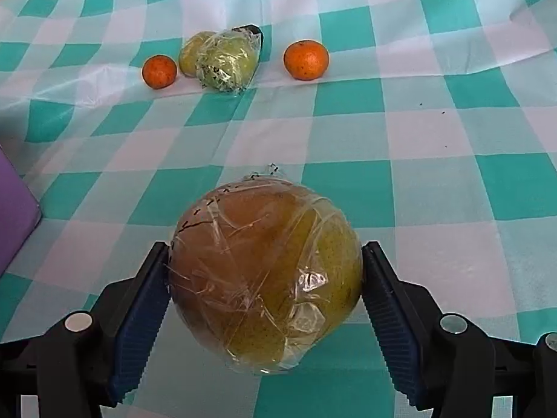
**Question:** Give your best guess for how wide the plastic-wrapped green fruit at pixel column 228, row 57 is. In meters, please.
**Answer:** 0.056 meters

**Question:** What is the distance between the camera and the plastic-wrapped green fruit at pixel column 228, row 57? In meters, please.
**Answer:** 0.333 meters

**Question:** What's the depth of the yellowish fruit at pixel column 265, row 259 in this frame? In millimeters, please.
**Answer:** 93 millimeters

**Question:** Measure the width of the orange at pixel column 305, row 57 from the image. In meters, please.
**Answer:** 0.041 meters

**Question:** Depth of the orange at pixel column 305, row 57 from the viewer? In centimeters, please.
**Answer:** 32.6 centimeters

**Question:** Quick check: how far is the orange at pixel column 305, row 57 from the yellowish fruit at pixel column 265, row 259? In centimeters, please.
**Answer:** 26.2 centimeters

